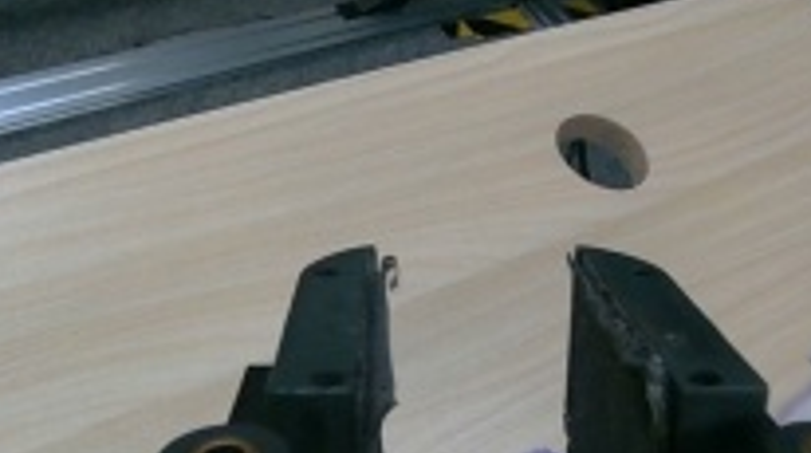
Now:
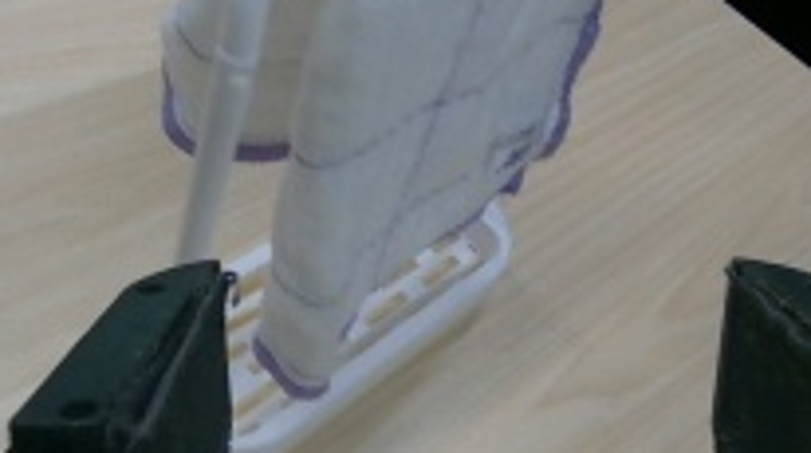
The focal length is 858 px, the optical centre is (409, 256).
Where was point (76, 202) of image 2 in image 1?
out of view
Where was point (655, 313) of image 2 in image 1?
out of view
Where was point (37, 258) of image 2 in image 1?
out of view
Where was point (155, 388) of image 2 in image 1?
on the gripper
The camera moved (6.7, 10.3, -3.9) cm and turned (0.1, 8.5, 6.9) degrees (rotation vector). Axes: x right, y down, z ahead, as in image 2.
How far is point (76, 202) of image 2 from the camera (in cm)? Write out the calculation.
Match in image 1: out of view, so can't triangulate
Depth by eye: about 32.2 cm
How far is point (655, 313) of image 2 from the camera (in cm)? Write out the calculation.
Match in image 1: out of view, so can't triangulate
Depth by eye: about 37.9 cm
